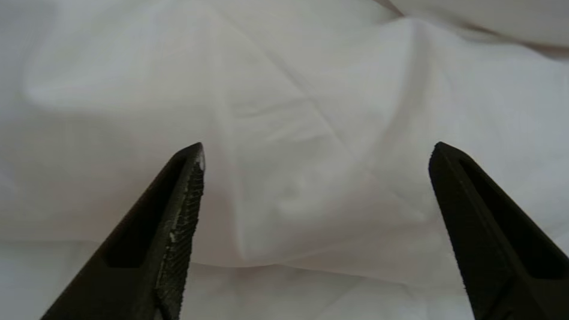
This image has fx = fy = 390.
Pixel (255,12) — depth?
Depth: 16.7cm.

Please report the distance between the lens and pixel (207,13).
Roughly 16.3cm from the viewpoint.

Checking: how far is pixel (272,169) from my camera right now?
Close to 15.1cm.

Is pixel (554,228) more than 40cm from where the picture was taken? (Y/N)
N.

How far away does pixel (340,138) sit from the point where this was shot?
15.1cm or so.

What's the distance to pixel (452,85) from the camera position?
The depth is 15.5cm.

